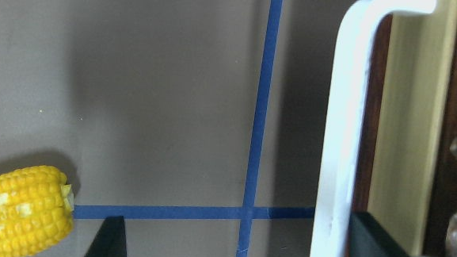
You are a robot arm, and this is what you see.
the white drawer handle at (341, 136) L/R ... right
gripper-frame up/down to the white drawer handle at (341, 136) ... up by 4.3 cm
